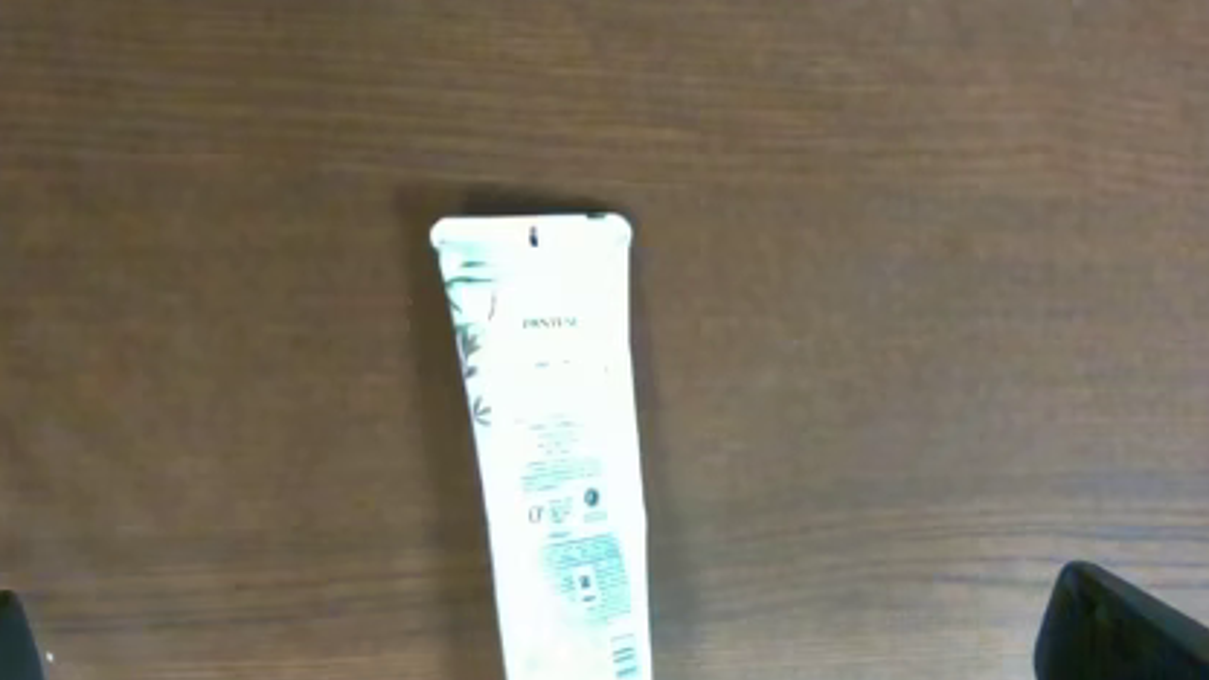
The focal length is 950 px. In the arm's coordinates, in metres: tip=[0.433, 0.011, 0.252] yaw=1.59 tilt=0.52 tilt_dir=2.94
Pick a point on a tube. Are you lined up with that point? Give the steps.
Tube: pixel (536, 271)
Where the gripper would land: (427, 432)
Error right in the picture ≈ 0.037 m
Error up in the picture ≈ 0.058 m
Picture right, in the arm's axes = (cos(yaw), sin(yaw)) = (cos(1.59), sin(1.59)) = (-0.019, 1.000)
Picture up, in the arm's axes = (-sin(yaw), cos(yaw)) = (-1.000, -0.019)
Move = error right · picture right + error up · picture up = 0.037 · (-0.019, 1.000) + 0.058 · (-1.000, -0.019) = (-0.059, 0.036) m
New position = tip + move = (0.433, 0.011) + (-0.059, 0.036) = (0.374, 0.047) m
Distance to move = √((-0.059)² + 0.036²) = 0.069 m
Lined up (within 0.02 m)? 0.069 ≥ 0.02, so no
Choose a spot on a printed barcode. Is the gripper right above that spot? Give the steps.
Printed barcode: pixel (626, 666)
Where the gripper would land: (427, 432)
Error right in the picture ≈ 0.067 m
Error up in the picture ≈ -0.077 m
Picture right, in the arm's axes = (cos(yaw), sin(yaw)) = (cos(1.59), sin(1.59)) = (-0.019, 1.000)
Picture up, in the arm's axes = (-sin(yaw), cos(yaw)) = (-1.000, -0.019)
Move = error right · picture right + error up · picture up = 0.067 · (-0.019, 1.000) + (-0.077) · (-1.000, -0.019) = (0.076, 0.068) m
New position = tip + move = (0.433, 0.011) + (0.076, 0.068) = (0.509, 0.079) m
Distance to move = √(0.076² + 0.068²) = 0.102 m
Lined up (within 0.02 m)? 0.102 ≥ 0.02, so no
